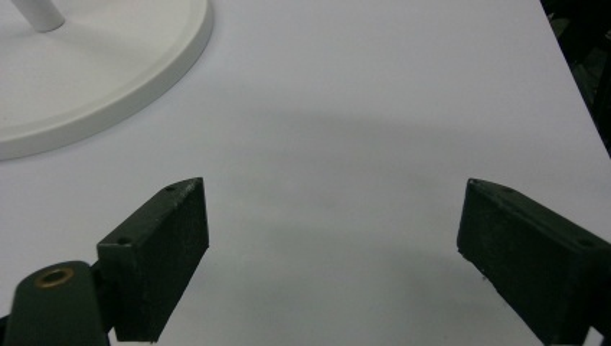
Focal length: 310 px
(1) Distance of pixel (101, 136) from the lens? Give it in centimeters. A rough figure will do. Leave out the unit.
Solution: 16
(2) How far are pixel (188, 29) and pixel (62, 203) from each other? Give it in centimeters. A rough figure will do. Leave out the unit.
Solution: 12
(3) Tell me the distance between pixel (101, 136) and pixel (117, 268). Give it in centimeters. A rough figure will do. Leave out the unit.
Solution: 12
(4) Is pixel (188, 29) nearer the camera than pixel (196, 133), or is it the reverse?
Solution: pixel (196, 133)
(5) How much farther off is pixel (62, 203) than pixel (117, 268)? Give it in centimeters. A rough figure will do. Leave out the unit.
Solution: 8
(6) whats closer to the camera pixel (558, 144) or pixel (523, 327)
Solution: pixel (523, 327)
